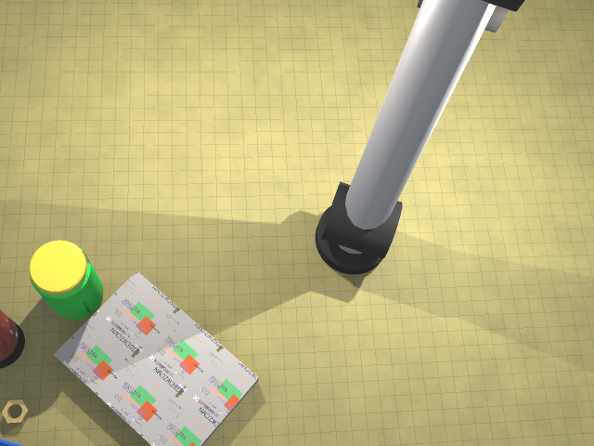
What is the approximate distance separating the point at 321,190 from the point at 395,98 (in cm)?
39.5

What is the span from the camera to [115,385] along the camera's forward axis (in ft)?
3.445

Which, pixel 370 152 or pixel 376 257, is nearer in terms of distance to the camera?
pixel 370 152

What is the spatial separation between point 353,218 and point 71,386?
493mm

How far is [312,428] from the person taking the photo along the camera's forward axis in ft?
3.576

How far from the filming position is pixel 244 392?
1.065 metres

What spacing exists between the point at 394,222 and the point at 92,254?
48.6 cm

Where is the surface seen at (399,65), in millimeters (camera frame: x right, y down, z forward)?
(120, -185, 839)

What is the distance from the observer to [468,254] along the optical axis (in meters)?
1.220

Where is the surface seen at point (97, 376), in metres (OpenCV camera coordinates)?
(-0.293, 0.226, 1.052)

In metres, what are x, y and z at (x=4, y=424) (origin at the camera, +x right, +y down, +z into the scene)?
(-0.429, 0.294, 1.046)

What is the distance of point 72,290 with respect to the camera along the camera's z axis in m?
0.987

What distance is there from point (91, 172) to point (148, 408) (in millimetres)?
410

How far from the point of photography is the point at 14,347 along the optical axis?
3.425 ft

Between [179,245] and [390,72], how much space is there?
0.511 metres

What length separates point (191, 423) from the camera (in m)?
1.042

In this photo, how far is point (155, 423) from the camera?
103.7 centimetres

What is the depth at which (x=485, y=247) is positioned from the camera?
1227mm

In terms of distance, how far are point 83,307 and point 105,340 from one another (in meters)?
0.060
